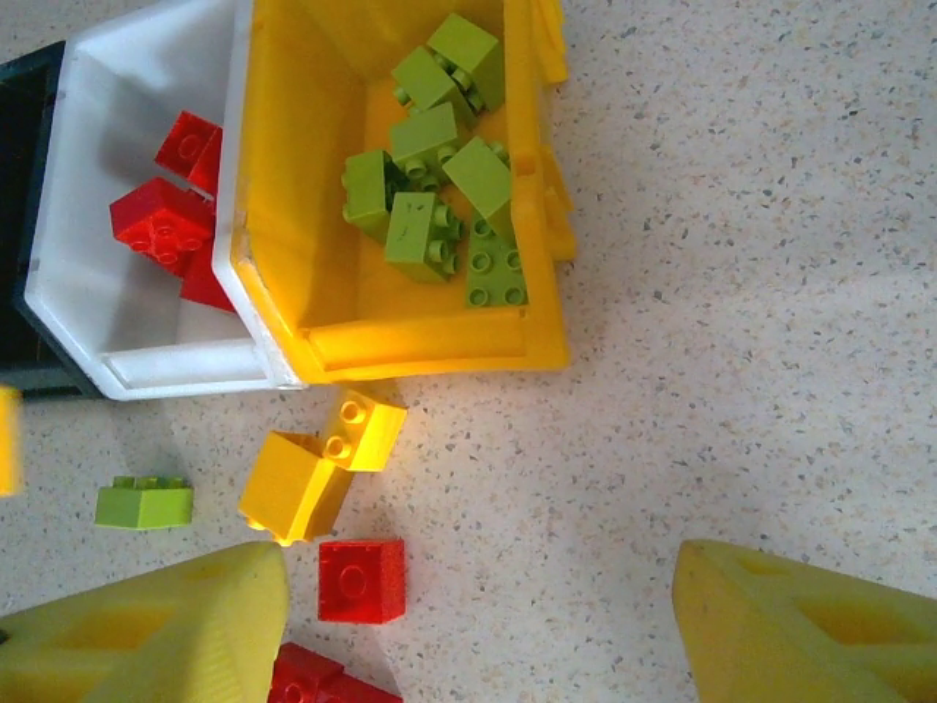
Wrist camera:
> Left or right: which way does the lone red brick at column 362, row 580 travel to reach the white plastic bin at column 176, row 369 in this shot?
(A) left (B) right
A
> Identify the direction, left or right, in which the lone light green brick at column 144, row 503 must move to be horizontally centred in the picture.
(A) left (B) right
B
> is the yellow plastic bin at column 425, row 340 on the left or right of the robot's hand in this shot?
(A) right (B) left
B
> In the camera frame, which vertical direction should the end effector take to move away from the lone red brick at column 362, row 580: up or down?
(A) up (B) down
A
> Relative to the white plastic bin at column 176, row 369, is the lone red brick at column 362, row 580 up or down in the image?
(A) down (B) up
A
